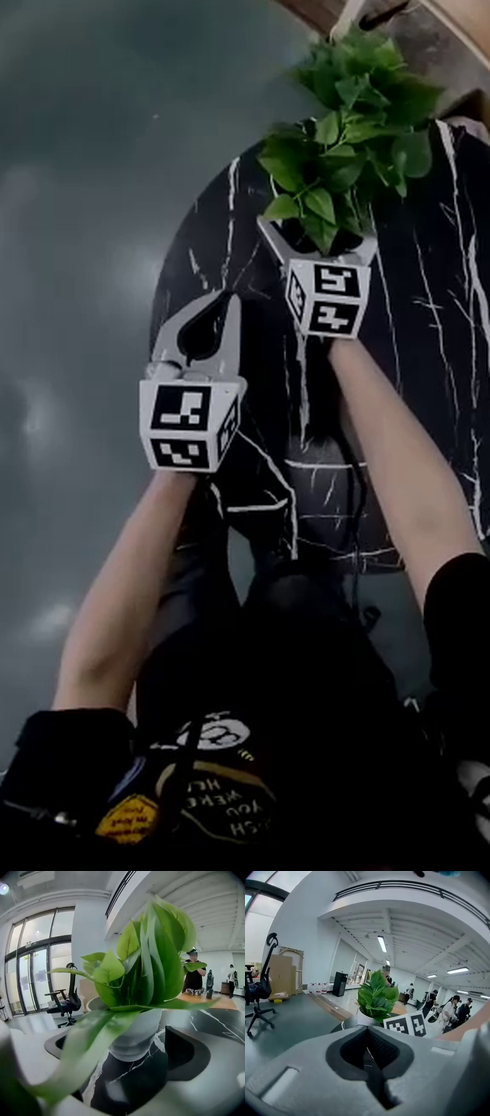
Prompt: Checking: how far is the surface at (98, 943) from the surface at (72, 937)? Answer in meters.
Response: 0.92 m

Prompt: what is distance of the surface at (75, 963) to the camera
Answer in meters.
Response: 1.97 m

Prompt: Which would the camera see as farther away: the surface at (64, 1014) or the surface at (98, 943)?
Response: the surface at (98, 943)

Prompt: Depth of the surface at (72, 937) from the viewer? Answer in meters.
Response: 1.74 m

Prompt: What is the distance between the camera and the surface at (109, 929)? Answer in meters.
Response: 1.67 m

Prompt: The surface at (82, 986) is how far from the camera? Answer in meters.
Response: 2.06 m

Prompt: If you stretched a string from the surface at (75, 963) straight to the surface at (109, 929), how long would it be? Answer in meters.
Response: 1.49 m

